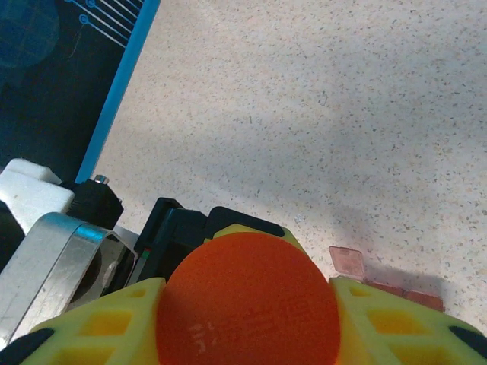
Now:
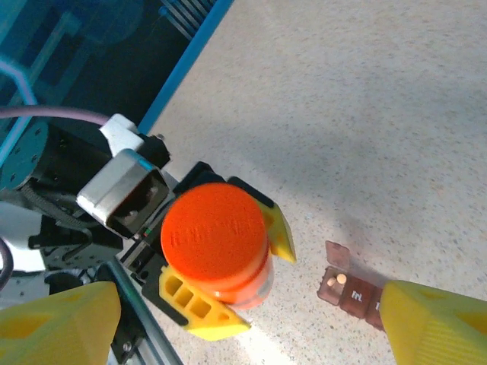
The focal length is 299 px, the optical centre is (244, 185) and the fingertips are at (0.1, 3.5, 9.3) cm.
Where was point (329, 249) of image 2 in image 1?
[334, 255]
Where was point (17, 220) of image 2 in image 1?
out of view
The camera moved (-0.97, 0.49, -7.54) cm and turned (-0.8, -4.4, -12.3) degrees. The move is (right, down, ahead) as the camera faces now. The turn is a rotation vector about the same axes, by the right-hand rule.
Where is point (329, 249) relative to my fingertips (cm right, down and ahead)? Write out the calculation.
Same point in image 1: (334, 255)
Lens distortion: small
Corrected for the turn = (334, 255) rotated by (0.8, 4.4, 12.3) degrees = (342, 273)
Shift in y = 273 - 249 = 24 px
Pixels from centre = 273 - 185 = 88 px
Depth = (focal length · move down - pixels from centre · move ahead) / shift = (299 · 0.49 - 88 · (-7.54)) / 24 = (146.51 - (-663.52)) / 24 = 810.03 / 24 = 33.8 cm
Right of the camera = (x - centre x) · depth / focal length = (329 - 244) · 33.8 / 299 = 9.6 cm
Down from the camera = (y - centre y) · depth / focal length = (249 - 185) · 33.8 / 299 = 7.2 cm
From the fingertips = (right, down, depth) - fingertips = (9.6, 7.2, 33.8) - (0.1, 3.5, 9.3) = (9.5, 3.7, 24.5) cm
Would the fingertips close on that exact spot? no
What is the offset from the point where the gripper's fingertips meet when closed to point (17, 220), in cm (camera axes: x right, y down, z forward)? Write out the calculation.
Same point in image 1: out of view, so can't triangulate
Depth by eye ≈ 26.7 cm
Right of the camera ≈ -20.5 cm
Down from the camera ≈ 3.1 cm
From the fingertips = (right, down, depth) - fingertips = (-20.5, 3.1, 26.7) - (0.1, 3.5, 9.3) = (-20.6, -0.4, 17.4) cm
Would the fingertips close on that exact spot? no
